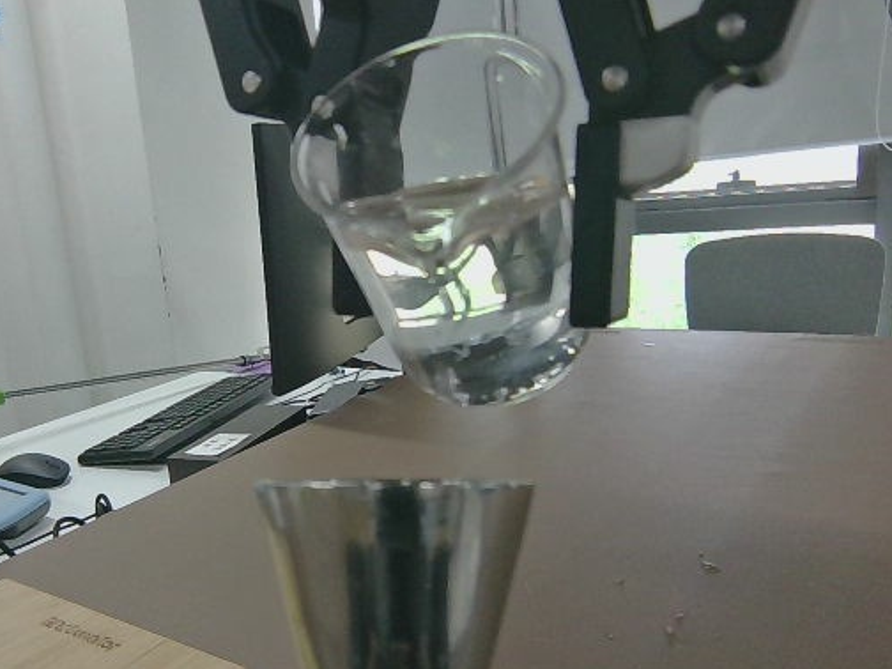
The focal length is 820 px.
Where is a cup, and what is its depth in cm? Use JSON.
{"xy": [429, 165], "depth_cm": 21.6}
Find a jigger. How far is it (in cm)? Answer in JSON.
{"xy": [393, 567], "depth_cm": 11.6}
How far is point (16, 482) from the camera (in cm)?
115.3
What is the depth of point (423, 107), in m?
0.211
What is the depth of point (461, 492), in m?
0.114
